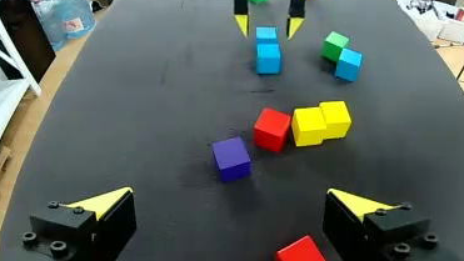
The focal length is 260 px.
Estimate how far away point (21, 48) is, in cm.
135.3
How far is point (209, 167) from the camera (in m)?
0.270
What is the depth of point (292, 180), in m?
0.255
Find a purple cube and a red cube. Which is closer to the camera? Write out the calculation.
Purple cube: at (232, 156), depth ≈ 24.6 cm
Red cube: at (273, 123), depth ≈ 27.0 cm
Depths: 24.6 < 27.0
Closer to the camera: purple cube
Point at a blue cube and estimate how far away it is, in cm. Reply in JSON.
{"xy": [348, 65], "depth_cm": 33.0}
